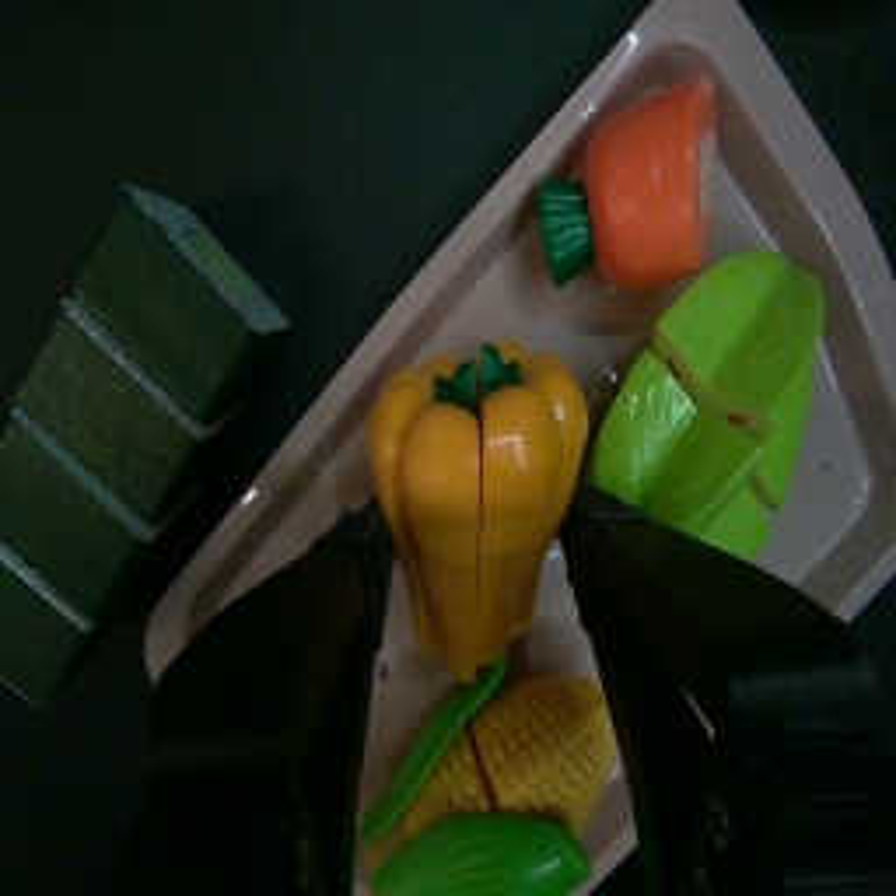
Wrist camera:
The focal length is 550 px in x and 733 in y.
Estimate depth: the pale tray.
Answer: About 0.138m
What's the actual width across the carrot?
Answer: About 0.027m
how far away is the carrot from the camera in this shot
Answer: About 0.119m
